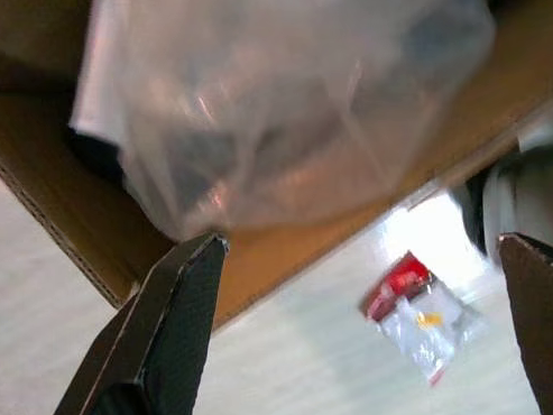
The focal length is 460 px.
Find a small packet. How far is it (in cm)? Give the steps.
Location: (414, 310)
Opposite edges: (396, 344), (447, 288)
Apparent span = sqrt((447 - 396)^2 + (344 - 288)^2) = 76 px
Real span: about 11.3 cm
Distance from the camera = focal length * real span / apparent span = 460 * 11.3 / 76 = 68.4 cm
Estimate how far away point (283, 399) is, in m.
0.71
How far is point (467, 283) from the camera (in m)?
0.66
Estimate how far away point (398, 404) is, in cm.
71.0
